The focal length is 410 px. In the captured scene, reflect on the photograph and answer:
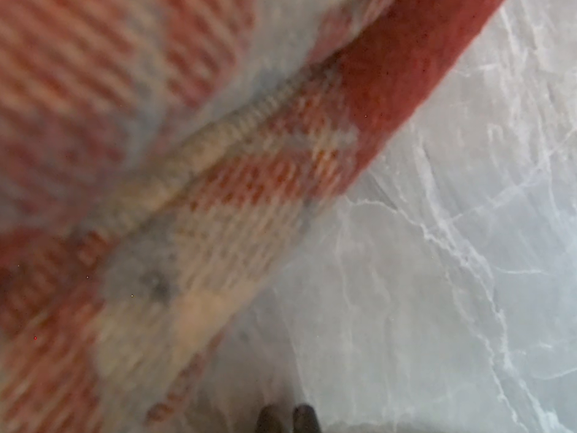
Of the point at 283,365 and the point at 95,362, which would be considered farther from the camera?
the point at 283,365

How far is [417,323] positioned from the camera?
11.2 centimetres

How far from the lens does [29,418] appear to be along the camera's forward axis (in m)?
0.051

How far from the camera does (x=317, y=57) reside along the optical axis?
0.073m

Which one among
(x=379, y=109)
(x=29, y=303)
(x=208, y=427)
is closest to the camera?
(x=29, y=303)

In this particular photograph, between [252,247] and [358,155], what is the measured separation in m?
0.025

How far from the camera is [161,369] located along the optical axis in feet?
0.198

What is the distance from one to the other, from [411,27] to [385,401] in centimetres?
8.6

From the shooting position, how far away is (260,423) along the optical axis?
0.296 ft

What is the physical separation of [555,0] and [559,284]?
0.259ft

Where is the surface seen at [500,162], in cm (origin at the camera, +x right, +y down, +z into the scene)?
(6.0, -1.5, 11.6)

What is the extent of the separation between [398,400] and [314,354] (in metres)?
0.028

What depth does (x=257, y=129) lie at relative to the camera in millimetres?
69

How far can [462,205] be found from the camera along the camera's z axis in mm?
114

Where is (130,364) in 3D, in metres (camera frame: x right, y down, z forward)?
(-0.021, 0.019, 0.057)

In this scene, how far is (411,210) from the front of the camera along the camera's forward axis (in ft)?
0.357

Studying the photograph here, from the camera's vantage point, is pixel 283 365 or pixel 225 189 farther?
pixel 283 365

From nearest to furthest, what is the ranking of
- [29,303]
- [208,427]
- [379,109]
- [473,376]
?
1. [29,303]
2. [379,109]
3. [208,427]
4. [473,376]

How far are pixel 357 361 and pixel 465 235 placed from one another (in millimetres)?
44

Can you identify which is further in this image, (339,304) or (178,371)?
(339,304)

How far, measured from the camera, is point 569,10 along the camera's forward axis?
0.392ft

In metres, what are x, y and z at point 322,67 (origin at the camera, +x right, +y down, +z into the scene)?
(0.006, -0.026, 0.076)

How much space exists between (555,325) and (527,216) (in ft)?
0.109
